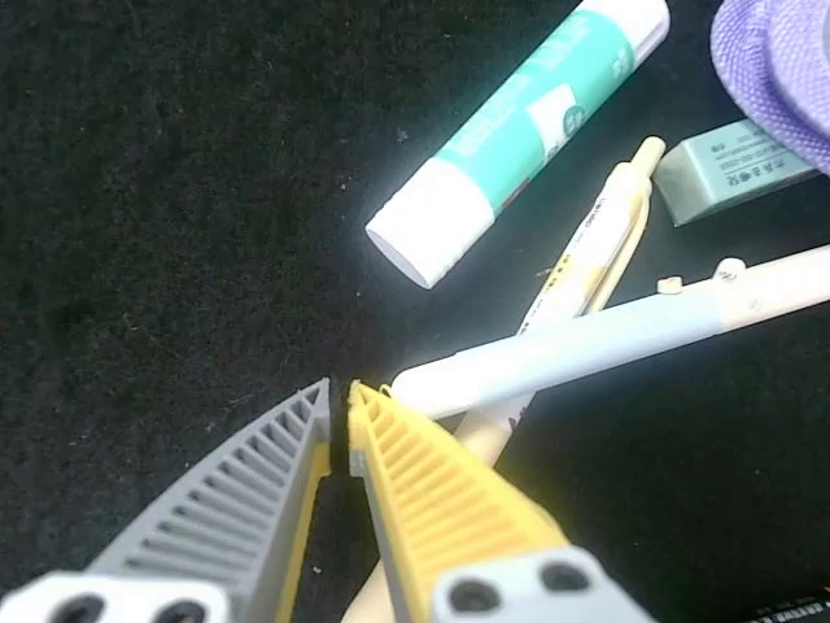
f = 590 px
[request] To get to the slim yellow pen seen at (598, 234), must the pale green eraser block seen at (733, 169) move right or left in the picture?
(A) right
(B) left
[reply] B
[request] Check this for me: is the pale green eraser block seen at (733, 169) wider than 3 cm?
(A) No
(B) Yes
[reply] A
